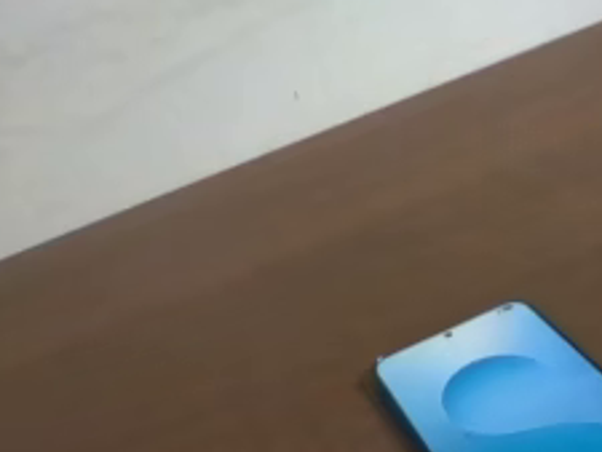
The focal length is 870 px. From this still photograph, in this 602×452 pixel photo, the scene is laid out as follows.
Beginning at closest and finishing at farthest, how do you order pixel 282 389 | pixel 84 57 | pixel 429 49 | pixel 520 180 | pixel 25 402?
1. pixel 282 389
2. pixel 25 402
3. pixel 520 180
4. pixel 84 57
5. pixel 429 49

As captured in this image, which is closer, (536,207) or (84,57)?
(536,207)

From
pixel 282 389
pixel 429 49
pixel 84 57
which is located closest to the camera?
pixel 282 389

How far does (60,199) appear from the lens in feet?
2.019

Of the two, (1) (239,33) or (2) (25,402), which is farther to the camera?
(1) (239,33)

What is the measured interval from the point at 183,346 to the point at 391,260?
0.391 ft

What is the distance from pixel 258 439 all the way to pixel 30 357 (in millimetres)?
180

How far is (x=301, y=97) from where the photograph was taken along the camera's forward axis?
631 millimetres

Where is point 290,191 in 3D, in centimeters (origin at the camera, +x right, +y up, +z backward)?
(-0.8, 2.2, -57.4)

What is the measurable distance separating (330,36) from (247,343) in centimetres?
26.7

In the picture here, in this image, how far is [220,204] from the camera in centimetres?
58.8

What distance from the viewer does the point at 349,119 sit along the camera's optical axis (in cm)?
64.6

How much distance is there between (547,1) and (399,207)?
23.3 centimetres

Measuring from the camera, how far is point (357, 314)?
0.433 m

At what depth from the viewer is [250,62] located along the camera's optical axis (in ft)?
2.007

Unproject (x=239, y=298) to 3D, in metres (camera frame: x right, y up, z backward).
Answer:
(-0.035, -0.040, -0.479)

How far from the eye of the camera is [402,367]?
14.80 inches

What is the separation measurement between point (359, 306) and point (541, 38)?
31.8 cm

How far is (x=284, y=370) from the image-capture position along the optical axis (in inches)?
16.12

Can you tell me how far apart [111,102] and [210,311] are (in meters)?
0.199

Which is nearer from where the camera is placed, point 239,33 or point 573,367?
point 573,367

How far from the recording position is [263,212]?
558 millimetres

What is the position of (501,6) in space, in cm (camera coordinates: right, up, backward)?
(14.0, 15.5, -64.1)
